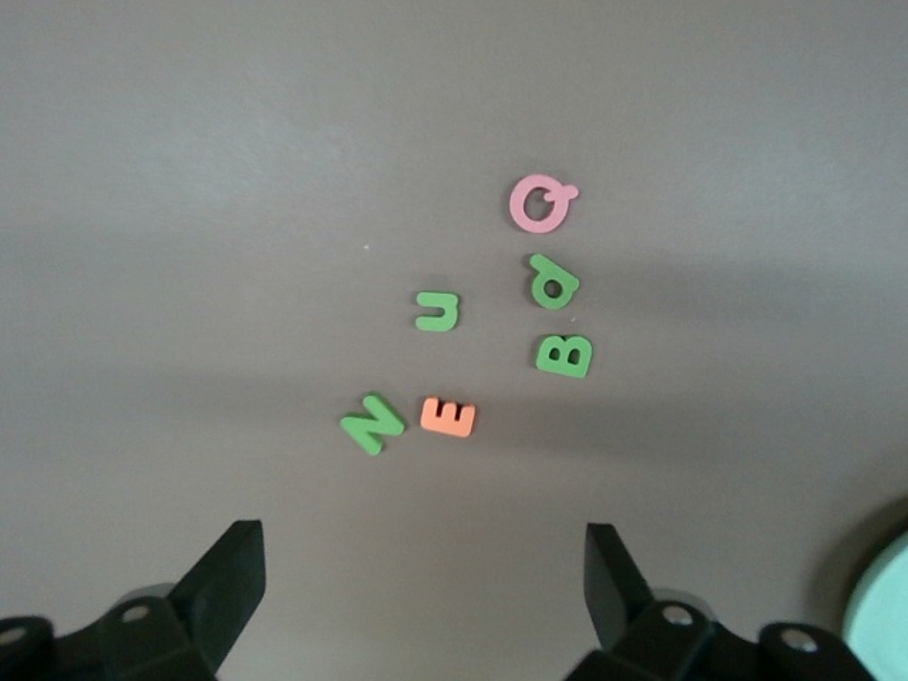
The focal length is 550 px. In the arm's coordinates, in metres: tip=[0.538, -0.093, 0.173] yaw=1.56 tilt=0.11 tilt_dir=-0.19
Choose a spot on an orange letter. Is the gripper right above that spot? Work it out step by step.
Orange letter: at (443, 417)
Going straight down, the gripper lands at: (447, 389)
Gap right in the image ≈ -0.003 m
Gap up in the image ≈ -0.016 m
Image right, in the arm's axes = (cos(yaw), sin(yaw)) = (cos(1.56), sin(1.56)) = (0.011, 1.000)
Image up, in the arm's axes = (-sin(yaw), cos(yaw)) = (-1.000, 0.011)
Move = gap right * image right + gap up * image up = -0.003 * (0.011, 1.000) + (-0.016) * (-1.000, 0.011) = (0.016, -0.003) m
Goal = tip + move = (0.538, -0.093) + (0.016, -0.003) = (0.554, -0.096) m
Distance to move = sqrt(0.016^2 + (-0.003)^2) = 0.016 m
Lined up (within 0.02 m)? 0.016 < 0.02, so yes
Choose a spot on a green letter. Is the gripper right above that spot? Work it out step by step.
Green letter: at (383, 422)
Going straight down, the gripper lands at: (447, 389)
Gap right in the image ≈ -0.041 m
Gap up in the image ≈ -0.018 m
Image right, in the arm's axes = (cos(yaw), sin(yaw)) = (cos(1.56), sin(1.56)) = (0.011, 1.000)
Image up, in the arm's axes = (-sin(yaw), cos(yaw)) = (-1.000, 0.011)
Move = gap right * image right + gap up * image up = -0.041 * (0.011, 1.000) + (-0.018) * (-1.000, 0.011) = (0.018, -0.041) m
Goal = tip + move = (0.538, -0.093) + (0.018, -0.041) = (0.556, -0.134) m
Distance to move = sqrt(0.018^2 + (-0.041)^2) = 0.045 m
Lined up (within 0.02 m)? 0.045 >= 0.02, so no
